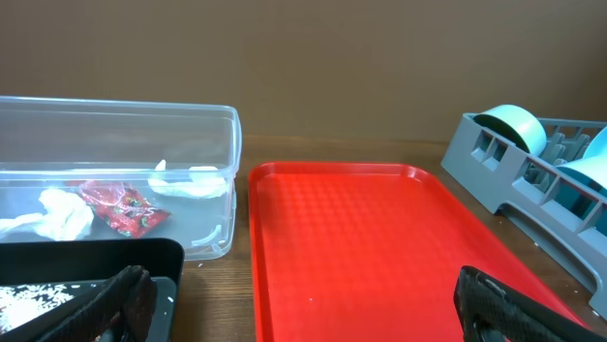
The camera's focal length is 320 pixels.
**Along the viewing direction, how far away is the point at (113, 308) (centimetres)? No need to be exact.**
The point at (113, 308) lies at roughly 8 centimetres from the camera.

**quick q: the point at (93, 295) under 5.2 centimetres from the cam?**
no

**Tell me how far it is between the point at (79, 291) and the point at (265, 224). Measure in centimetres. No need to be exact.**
Taking depth into account, the point at (79, 291) and the point at (265, 224) are 19 centimetres apart.

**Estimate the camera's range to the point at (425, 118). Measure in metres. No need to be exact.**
The camera is separated from the point at (425, 118) by 0.65 metres.

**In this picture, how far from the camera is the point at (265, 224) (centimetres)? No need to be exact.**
In camera coordinates, the point at (265, 224) has a depth of 38 centimetres.

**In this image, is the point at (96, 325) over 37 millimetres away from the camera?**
yes

